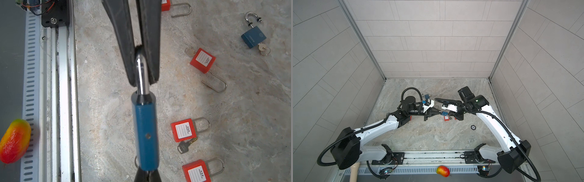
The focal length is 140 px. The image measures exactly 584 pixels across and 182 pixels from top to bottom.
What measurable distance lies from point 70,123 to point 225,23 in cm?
46.4

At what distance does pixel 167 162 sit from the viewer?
0.30 meters

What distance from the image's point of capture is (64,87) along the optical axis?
0.34m

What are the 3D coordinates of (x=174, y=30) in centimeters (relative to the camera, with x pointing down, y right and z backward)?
(-15.1, 7.5, -37.2)

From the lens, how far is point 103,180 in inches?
11.82

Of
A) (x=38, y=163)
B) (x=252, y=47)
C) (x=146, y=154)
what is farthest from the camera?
(x=252, y=47)

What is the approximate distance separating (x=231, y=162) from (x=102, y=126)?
29.8 cm

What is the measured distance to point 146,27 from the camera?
6.5 centimetres

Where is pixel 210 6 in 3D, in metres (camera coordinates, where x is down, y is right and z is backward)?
(-0.217, 0.179, -0.386)

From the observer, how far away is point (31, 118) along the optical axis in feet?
1.06

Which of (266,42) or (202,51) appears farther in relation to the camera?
(266,42)

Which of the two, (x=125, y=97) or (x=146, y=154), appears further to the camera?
(x=125, y=97)

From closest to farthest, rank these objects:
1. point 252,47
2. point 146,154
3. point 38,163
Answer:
point 146,154 → point 38,163 → point 252,47

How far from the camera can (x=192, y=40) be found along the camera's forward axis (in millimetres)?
366

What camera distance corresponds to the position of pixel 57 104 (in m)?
0.34

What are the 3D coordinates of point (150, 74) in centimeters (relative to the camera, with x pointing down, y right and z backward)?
(-0.8, 0.2, -7.3)

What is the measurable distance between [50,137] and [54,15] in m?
0.30

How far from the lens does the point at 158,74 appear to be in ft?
0.24

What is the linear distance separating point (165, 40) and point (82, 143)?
1.032ft

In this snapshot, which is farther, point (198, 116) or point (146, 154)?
point (198, 116)

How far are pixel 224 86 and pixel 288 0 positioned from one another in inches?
11.86

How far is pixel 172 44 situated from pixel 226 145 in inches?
10.23

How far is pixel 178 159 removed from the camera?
306 mm
